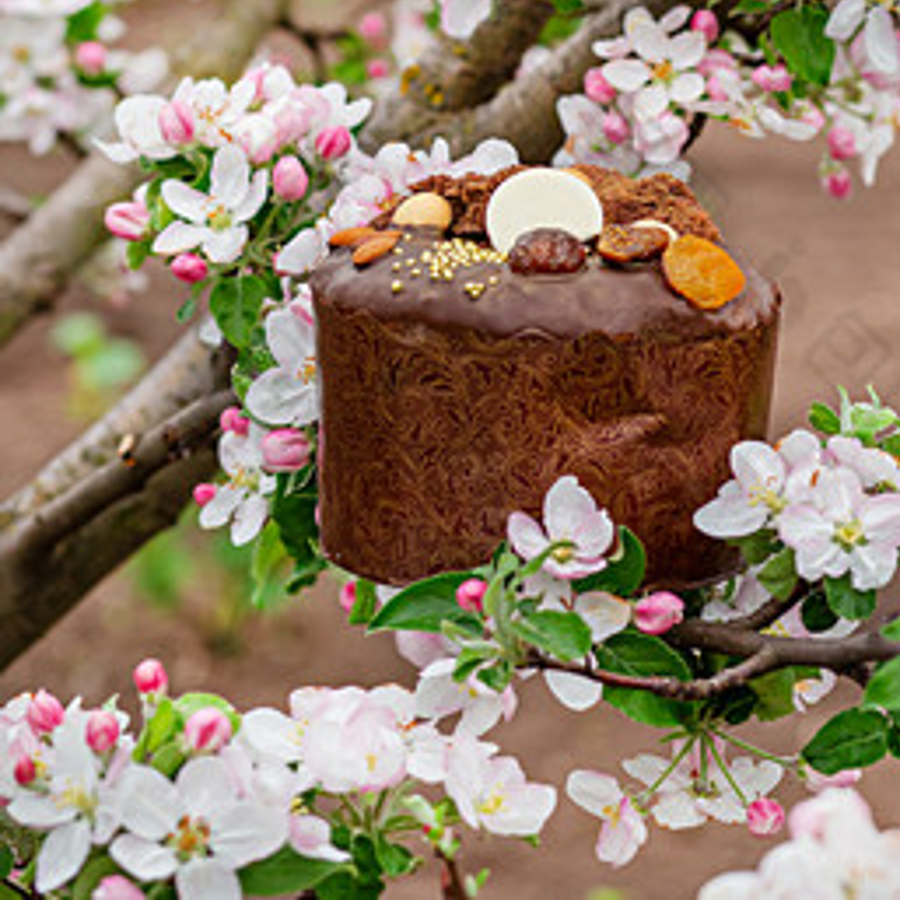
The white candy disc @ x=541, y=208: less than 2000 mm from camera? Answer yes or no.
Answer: Yes.
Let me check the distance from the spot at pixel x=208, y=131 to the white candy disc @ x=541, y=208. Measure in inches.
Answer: 5.0 in.
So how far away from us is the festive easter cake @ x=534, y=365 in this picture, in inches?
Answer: 34.6 in.
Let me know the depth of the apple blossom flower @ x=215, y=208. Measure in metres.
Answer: 0.974 m.
